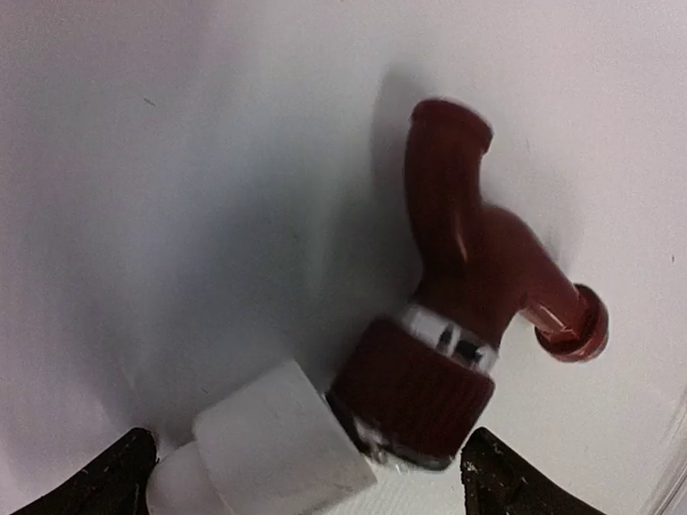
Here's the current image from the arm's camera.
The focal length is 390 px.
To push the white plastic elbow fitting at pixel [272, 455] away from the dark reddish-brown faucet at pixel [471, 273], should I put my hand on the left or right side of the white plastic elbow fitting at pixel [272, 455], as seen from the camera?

right

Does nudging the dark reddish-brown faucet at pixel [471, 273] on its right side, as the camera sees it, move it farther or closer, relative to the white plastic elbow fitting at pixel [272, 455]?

closer

